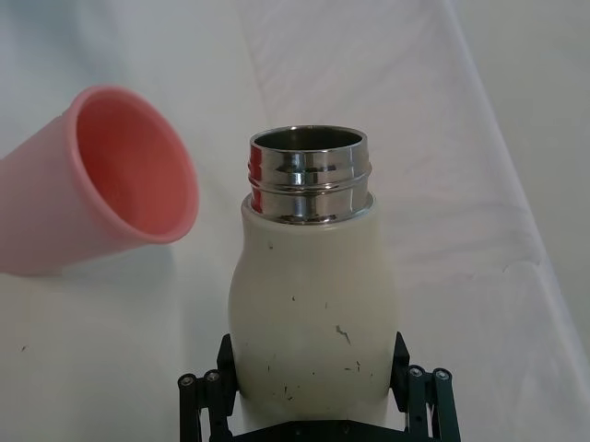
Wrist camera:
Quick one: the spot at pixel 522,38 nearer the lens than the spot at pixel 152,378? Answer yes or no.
no
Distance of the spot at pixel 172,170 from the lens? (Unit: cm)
approx. 18.0 centimetres
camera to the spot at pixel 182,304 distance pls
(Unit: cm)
approx. 26.2 centimetres
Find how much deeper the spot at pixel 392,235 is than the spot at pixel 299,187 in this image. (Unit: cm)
approx. 38.8 centimetres
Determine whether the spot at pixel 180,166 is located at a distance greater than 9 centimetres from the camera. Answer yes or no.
yes
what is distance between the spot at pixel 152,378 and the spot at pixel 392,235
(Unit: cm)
approx. 36.6 centimetres
